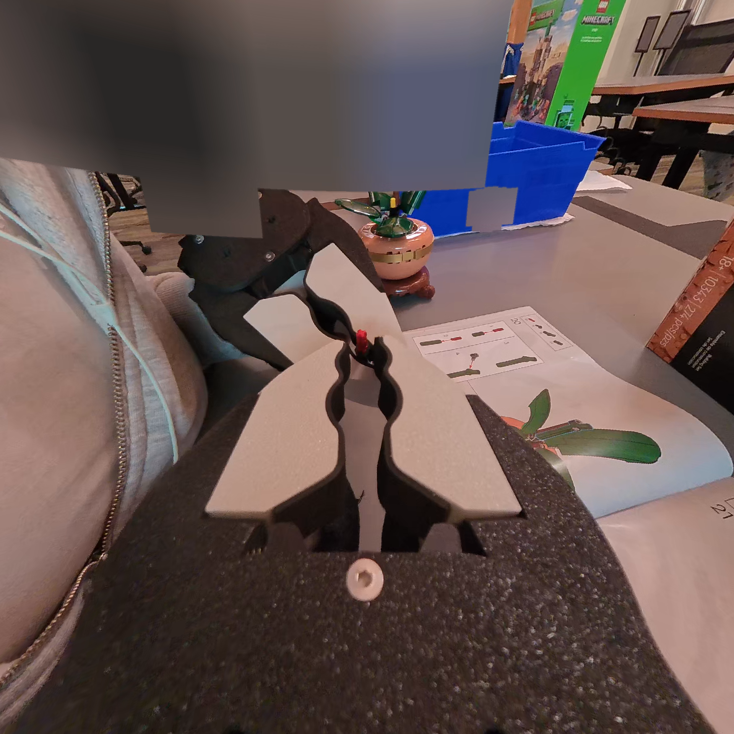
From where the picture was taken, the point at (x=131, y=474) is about 0.16 metres away.
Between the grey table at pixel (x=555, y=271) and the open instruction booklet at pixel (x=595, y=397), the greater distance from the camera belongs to the grey table.
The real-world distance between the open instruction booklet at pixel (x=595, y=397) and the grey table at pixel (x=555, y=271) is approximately 0.21 metres.
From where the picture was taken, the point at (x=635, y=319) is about 0.30 metres away.
